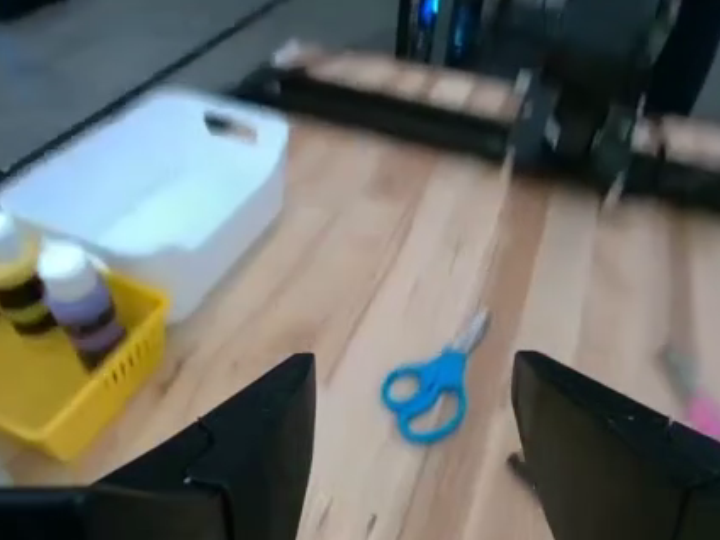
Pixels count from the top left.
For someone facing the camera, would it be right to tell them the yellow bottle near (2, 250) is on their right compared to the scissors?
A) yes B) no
A
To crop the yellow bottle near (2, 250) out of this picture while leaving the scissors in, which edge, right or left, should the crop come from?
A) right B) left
B
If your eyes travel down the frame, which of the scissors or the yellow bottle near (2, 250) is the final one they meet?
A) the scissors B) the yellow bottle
A
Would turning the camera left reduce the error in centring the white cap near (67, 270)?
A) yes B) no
A
